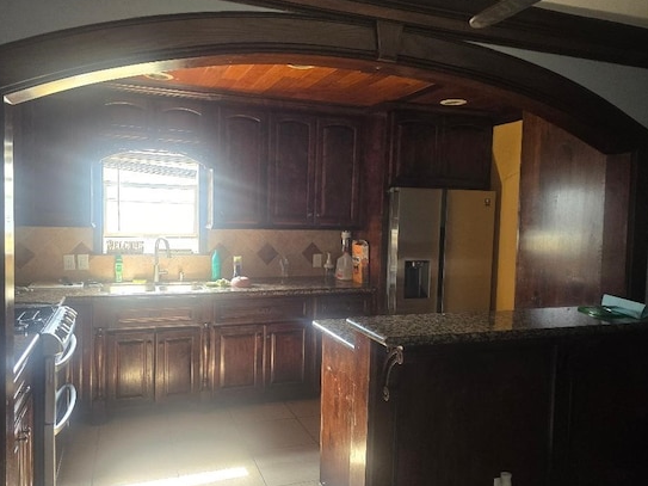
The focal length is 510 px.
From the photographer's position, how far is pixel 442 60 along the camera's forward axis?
215 centimetres

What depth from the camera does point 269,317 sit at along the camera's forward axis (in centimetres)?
386

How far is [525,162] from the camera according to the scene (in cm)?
314

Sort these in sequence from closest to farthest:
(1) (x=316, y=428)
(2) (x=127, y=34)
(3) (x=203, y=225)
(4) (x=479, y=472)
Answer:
1. (2) (x=127, y=34)
2. (4) (x=479, y=472)
3. (1) (x=316, y=428)
4. (3) (x=203, y=225)

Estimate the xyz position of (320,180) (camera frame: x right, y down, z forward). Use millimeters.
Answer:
(-33, -526, 4350)

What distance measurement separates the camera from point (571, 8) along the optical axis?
2290 mm

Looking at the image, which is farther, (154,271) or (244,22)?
(154,271)

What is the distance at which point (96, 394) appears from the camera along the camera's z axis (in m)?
3.39

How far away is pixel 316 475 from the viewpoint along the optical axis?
111 inches

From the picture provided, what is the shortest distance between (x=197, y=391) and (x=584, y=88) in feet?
10.1

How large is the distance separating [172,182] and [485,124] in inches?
107

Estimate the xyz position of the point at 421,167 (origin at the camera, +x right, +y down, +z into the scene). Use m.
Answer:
(0.81, -0.62, 4.30)

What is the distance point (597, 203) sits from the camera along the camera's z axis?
2.75 metres

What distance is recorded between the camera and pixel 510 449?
2264 mm

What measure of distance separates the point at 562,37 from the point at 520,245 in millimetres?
1221

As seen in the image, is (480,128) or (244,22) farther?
(480,128)

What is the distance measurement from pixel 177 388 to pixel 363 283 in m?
1.72

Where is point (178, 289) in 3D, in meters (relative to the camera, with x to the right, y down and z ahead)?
(-1.08, 0.35, 3.71)

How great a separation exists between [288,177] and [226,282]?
1009mm

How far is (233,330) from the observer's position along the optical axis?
3767mm

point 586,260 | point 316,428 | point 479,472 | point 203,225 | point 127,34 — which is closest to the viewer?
point 127,34

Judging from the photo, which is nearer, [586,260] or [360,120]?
[586,260]

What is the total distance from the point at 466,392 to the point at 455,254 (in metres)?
2.22
